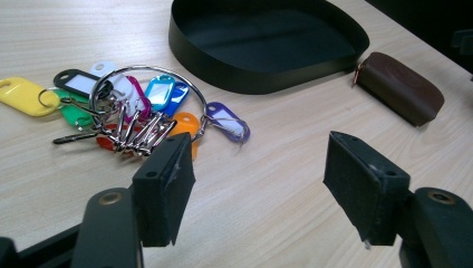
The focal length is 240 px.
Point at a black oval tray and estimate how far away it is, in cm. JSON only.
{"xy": [223, 69], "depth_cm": 21.6}
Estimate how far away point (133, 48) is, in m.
0.233
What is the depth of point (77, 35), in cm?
22.1
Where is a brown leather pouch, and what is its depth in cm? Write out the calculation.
Position in the image: (398, 86)
Edges: (360, 64), (437, 113)
Apparent span = sqrt((437 - 360)^2 + (113 - 64)^2) = 91 px
True span ≈ 10.3 cm
Depth = focal length * true span / apparent span = 240 * 10.3 / 91 = 27.2 cm
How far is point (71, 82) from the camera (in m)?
0.174
